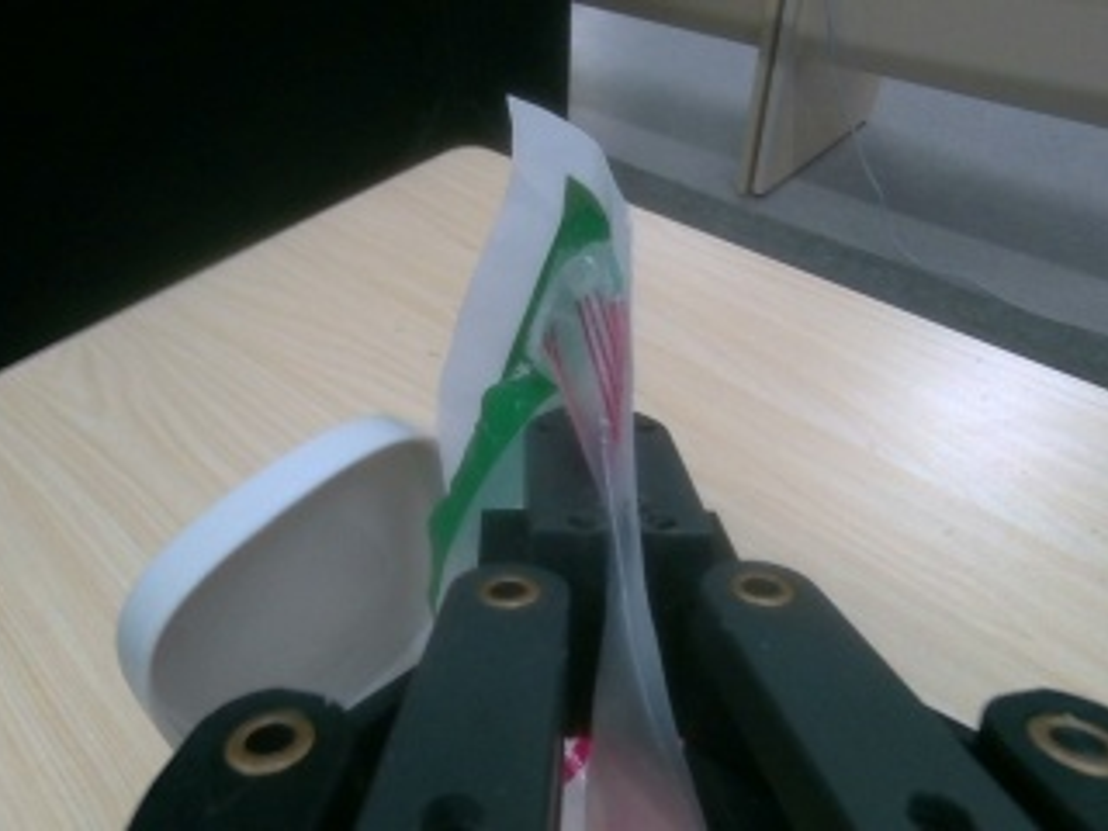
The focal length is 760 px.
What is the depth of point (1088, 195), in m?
1.81
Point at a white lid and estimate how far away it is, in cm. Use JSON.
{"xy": [278, 600], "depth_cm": 13.9}
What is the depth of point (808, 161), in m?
1.96
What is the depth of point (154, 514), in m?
0.36
